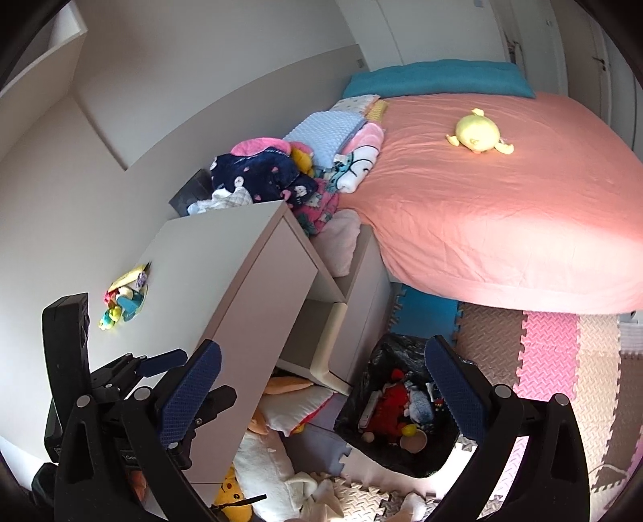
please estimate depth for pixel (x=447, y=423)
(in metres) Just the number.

0.557

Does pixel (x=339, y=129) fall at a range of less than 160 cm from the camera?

yep

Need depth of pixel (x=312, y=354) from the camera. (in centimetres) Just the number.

56.2

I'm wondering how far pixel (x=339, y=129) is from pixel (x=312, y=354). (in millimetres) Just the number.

831

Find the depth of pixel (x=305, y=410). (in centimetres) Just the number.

75.5

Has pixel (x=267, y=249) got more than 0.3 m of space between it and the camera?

yep

